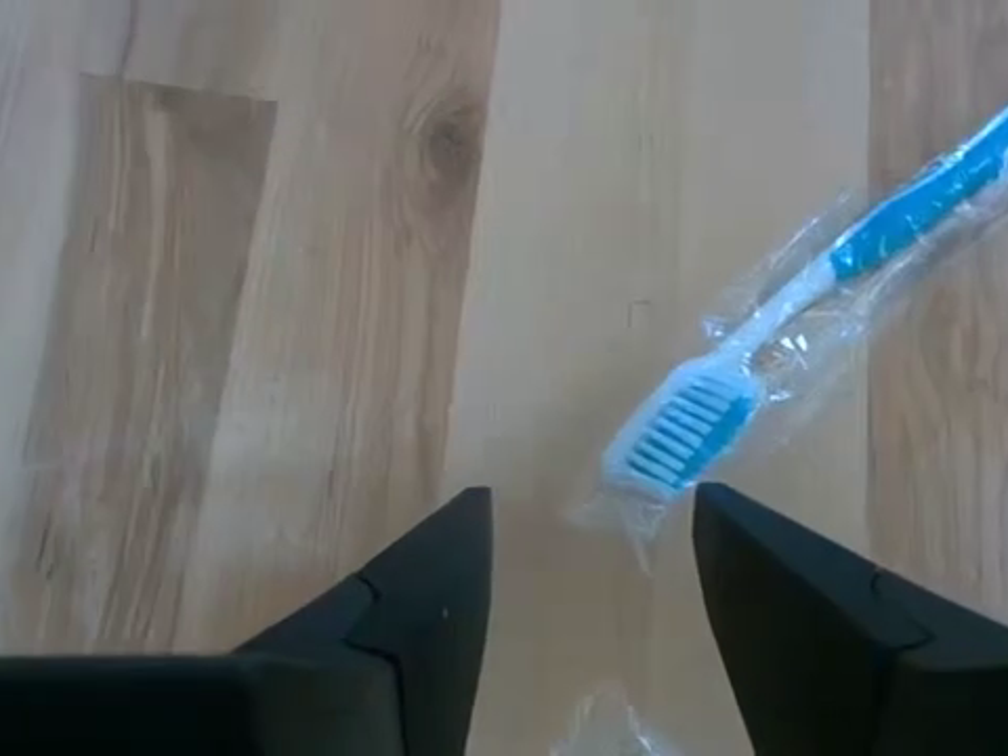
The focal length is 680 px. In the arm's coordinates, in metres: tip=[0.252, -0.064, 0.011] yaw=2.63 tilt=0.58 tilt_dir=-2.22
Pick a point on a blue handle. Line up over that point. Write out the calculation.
Blue handle: at (908, 217)
Spot straight below the gripper: (577, 510)
Offset right in the image ~ 0.075 m
Offset up in the image ~ 0.065 m
Image right, in the arm's axes = (cos(yaw), sin(yaw)) = (cos(2.63), sin(2.63)) = (-0.872, 0.490)
Image up, in the arm's axes = (-sin(yaw), cos(yaw)) = (-0.490, -0.872)
Move = offset right * image right + offset up * image up = 0.075 * (-0.872, 0.490) + 0.065 * (-0.490, -0.872) = (-0.097, -0.020) m
Target = tip + move = (0.252, -0.064) + (-0.097, -0.020) = (0.155, -0.084) m
Length of the move = sqrt((-0.097)**2 + (-0.020)**2) = 0.099 m
Lined up already (within 0.02 m)? 0.099 >= 0.02, so no
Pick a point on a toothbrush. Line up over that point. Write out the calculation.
Toothbrush: at (681, 431)
Spot straight below the gripper: (577, 510)
Offset right in the image ~ 0.019 m
Offset up in the image ~ 0.015 m
Image right, in the arm's axes = (cos(yaw), sin(yaw)) = (cos(2.63), sin(2.63)) = (-0.872, 0.490)
Image up, in the arm's axes = (-sin(yaw), cos(yaw)) = (-0.490, -0.872)
Move = offset right * image right + offset up * image up = 0.019 * (-0.872, 0.490) + 0.015 * (-0.490, -0.872) = (-0.024, -0.004) m
Target = tip + move = (0.252, -0.064) + (-0.024, -0.004) = (0.228, -0.068) m
Length of the move = sqrt((-0.024)**2 + (-0.004)**2) = 0.024 m
Lined up already (within 0.02 m)? 0.024 >= 0.02, so no
